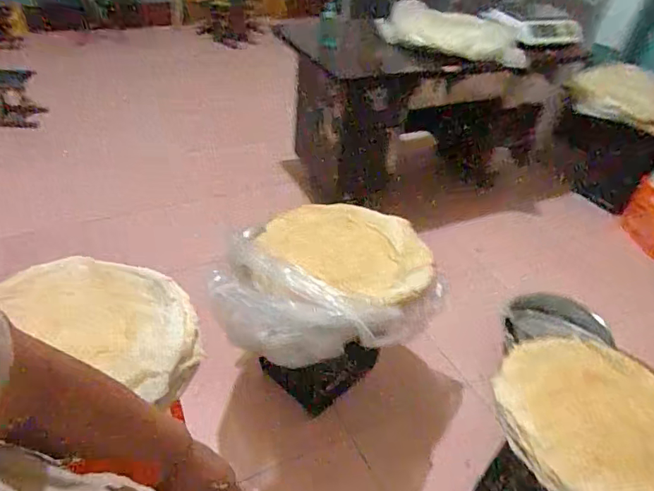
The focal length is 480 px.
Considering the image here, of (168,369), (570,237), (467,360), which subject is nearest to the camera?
(168,369)

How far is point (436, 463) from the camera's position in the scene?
5.071ft

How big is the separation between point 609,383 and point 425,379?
0.580m

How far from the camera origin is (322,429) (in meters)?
1.627

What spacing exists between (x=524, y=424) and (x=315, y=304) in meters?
0.558

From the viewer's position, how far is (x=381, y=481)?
4.987ft

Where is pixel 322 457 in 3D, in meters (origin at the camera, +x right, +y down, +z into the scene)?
(-0.016, 0.728, 1.601)

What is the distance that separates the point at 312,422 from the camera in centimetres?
163.8

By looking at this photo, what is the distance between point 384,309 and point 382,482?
2.118 feet

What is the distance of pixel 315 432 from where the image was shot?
1.627 metres

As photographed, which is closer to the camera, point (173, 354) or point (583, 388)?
point (173, 354)

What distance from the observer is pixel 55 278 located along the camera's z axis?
1.075 metres

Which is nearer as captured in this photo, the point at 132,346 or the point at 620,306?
the point at 132,346

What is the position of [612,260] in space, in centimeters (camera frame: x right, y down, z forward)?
(148.3, 8.3, 251.1)

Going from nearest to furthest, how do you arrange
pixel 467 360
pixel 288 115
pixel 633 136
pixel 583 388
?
pixel 583 388 < pixel 288 115 < pixel 467 360 < pixel 633 136

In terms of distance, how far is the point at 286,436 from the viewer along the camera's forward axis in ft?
5.350

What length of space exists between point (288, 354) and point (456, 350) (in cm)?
107.8

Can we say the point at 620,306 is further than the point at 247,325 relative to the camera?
Yes

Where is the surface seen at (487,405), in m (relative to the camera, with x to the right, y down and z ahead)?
(0.534, 0.536, 1.568)

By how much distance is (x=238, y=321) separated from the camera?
1.225 m

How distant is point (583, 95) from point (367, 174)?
140.4cm

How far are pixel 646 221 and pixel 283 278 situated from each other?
2.000 m

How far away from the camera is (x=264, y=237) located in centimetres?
153.1
